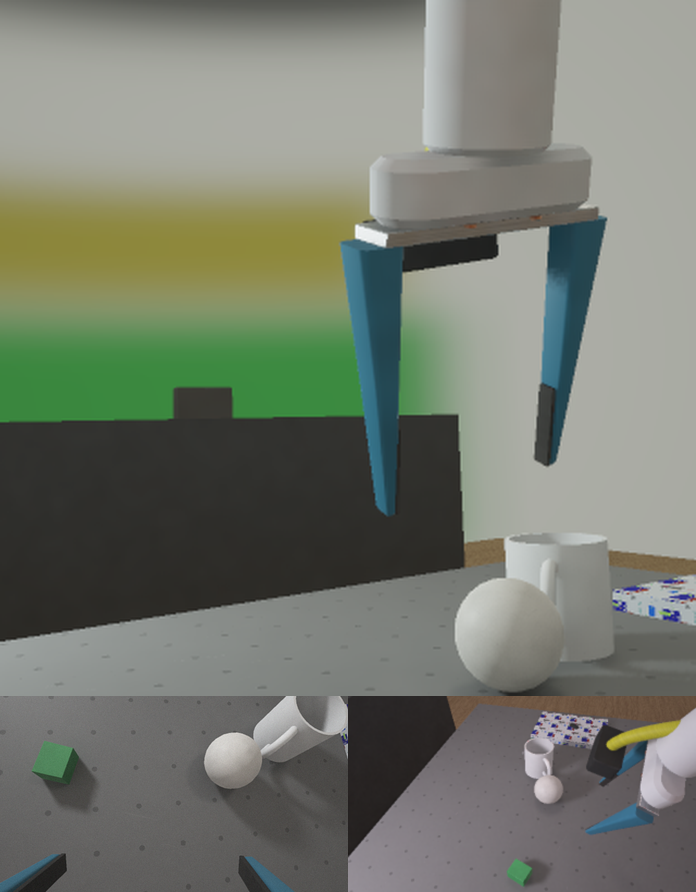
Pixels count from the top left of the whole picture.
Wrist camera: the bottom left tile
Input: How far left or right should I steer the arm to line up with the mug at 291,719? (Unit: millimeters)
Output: Approximately 146 mm right.
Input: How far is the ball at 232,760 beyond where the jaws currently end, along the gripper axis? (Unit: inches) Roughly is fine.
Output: Estimated 5 in.
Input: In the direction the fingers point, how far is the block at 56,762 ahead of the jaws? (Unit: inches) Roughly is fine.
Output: Approximately 5 in.
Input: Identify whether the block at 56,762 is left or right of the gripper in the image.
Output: My answer: left.
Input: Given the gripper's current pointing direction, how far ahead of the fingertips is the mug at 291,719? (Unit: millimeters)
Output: Around 145 mm forward.
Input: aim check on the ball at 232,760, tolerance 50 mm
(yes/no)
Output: No
